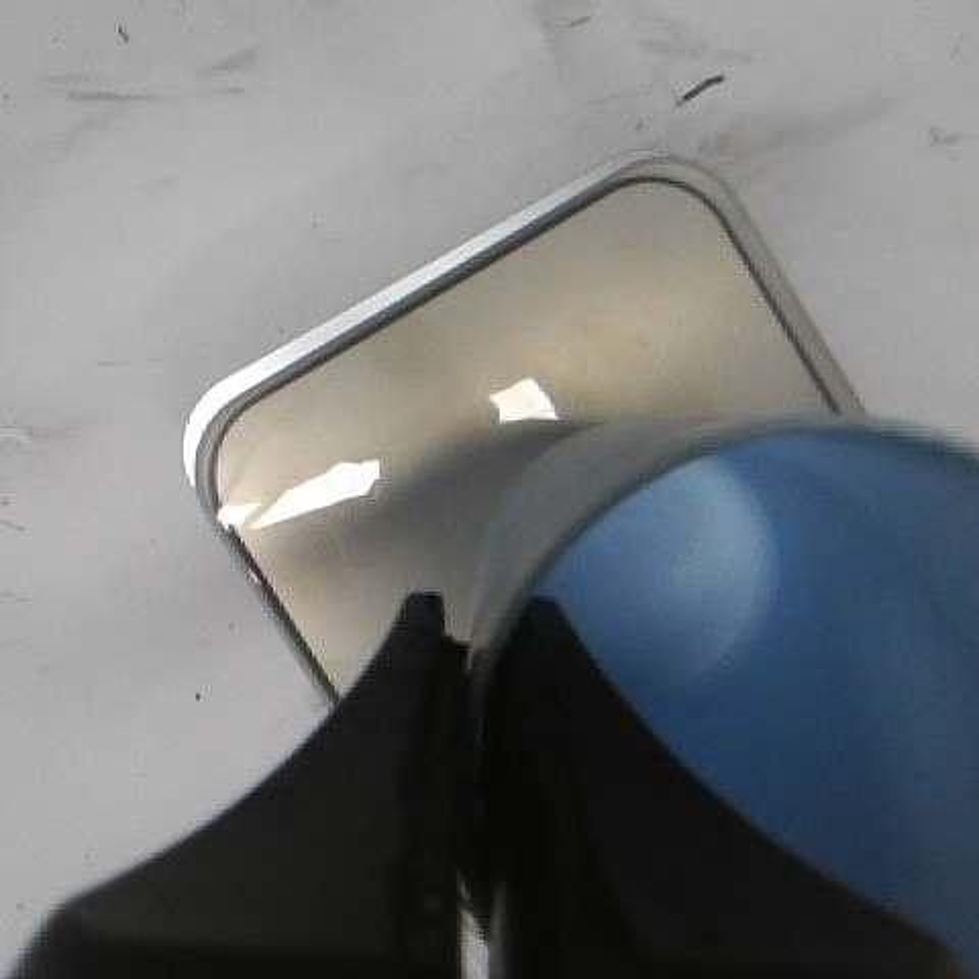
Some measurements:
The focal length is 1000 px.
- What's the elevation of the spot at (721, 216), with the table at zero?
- 0.038m
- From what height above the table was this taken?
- 0.263m
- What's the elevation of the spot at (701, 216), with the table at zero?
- 0.039m
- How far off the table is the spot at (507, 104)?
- 0.000m
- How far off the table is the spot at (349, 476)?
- 0.041m
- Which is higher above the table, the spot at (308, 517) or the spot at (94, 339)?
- The spot at (308, 517)
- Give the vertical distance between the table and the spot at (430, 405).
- 0.042m
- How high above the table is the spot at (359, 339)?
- 0.042m
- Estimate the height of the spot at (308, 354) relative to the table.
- 0.041m
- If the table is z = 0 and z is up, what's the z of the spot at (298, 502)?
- 0.040m
